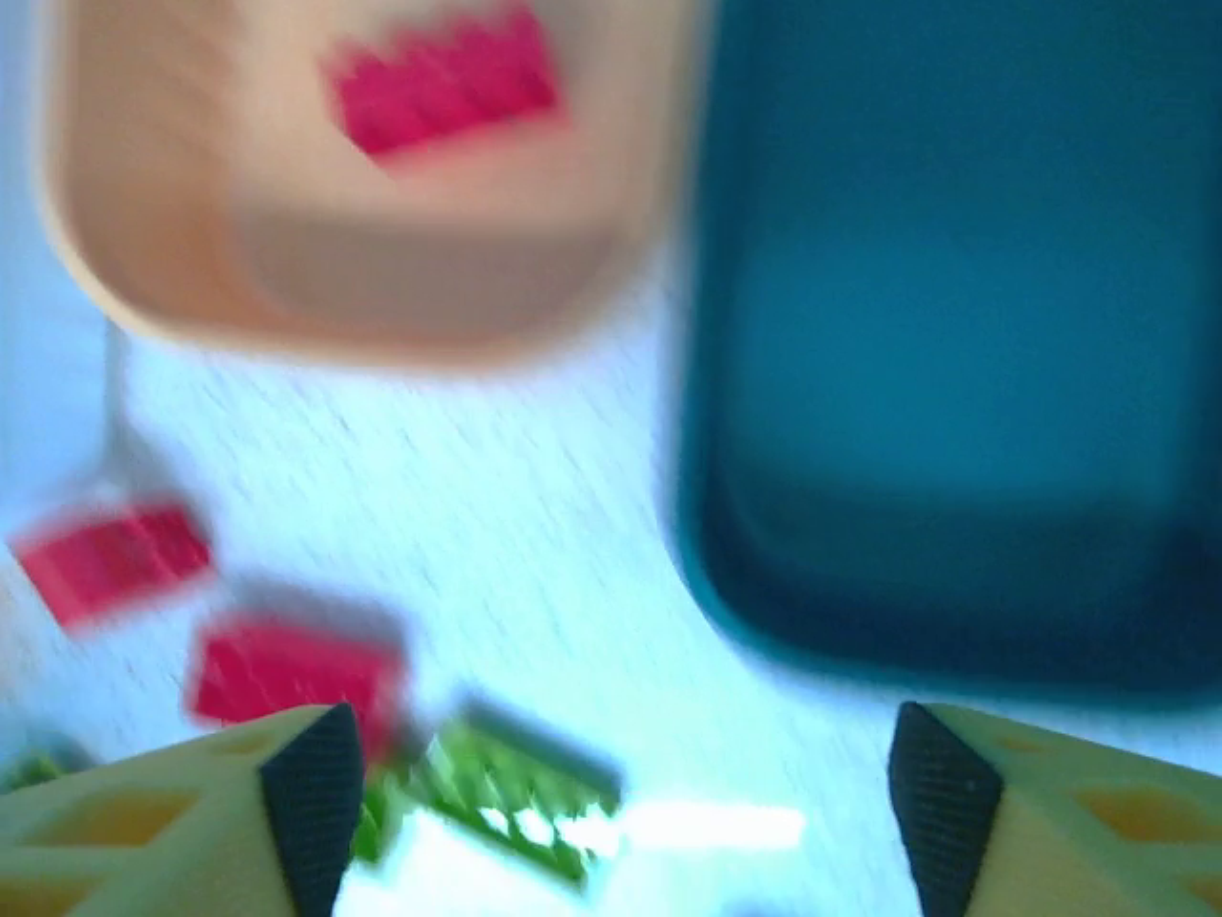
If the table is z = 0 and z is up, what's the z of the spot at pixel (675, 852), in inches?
around 0.0 inches
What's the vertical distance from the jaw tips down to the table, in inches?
around 6.0 inches
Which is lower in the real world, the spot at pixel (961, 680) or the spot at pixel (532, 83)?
the spot at pixel (532, 83)
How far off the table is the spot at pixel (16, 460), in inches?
around 1.9 inches
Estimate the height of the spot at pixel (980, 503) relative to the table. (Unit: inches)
around 0.0 inches
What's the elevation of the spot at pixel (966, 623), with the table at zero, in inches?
around 0.6 inches
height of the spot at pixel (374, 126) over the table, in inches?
around 0.8 inches
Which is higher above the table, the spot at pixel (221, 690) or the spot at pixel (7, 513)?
the spot at pixel (7, 513)
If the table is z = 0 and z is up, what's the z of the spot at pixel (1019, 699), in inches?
around 2.5 inches
